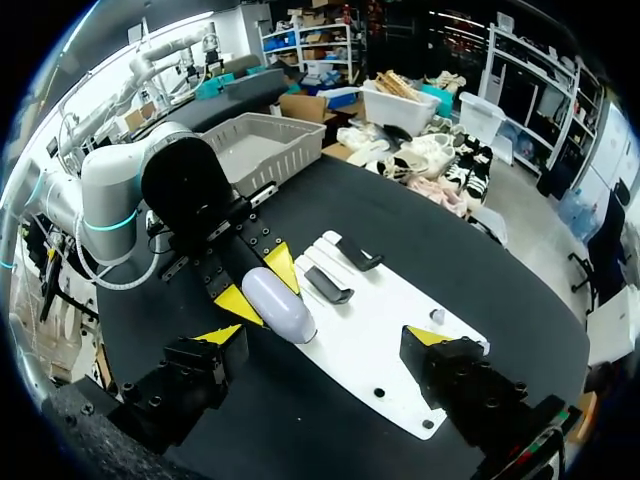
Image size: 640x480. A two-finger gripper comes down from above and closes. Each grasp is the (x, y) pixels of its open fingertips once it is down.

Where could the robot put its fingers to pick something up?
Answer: [[420, 320], [444, 322]]

